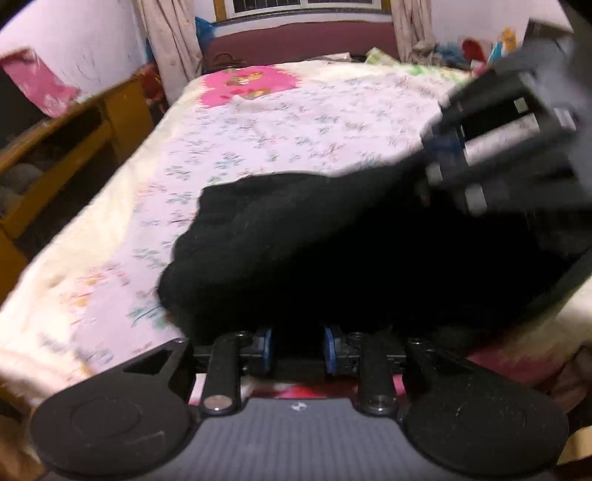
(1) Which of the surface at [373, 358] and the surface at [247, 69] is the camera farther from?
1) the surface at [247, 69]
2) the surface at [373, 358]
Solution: 1
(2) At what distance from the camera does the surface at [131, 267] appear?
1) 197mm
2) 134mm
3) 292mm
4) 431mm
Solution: 1
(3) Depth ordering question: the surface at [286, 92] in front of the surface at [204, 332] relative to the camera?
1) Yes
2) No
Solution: 2
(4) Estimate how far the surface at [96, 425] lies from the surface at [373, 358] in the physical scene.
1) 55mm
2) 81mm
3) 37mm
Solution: 2
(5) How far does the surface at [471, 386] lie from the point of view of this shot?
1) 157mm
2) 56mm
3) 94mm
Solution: 2
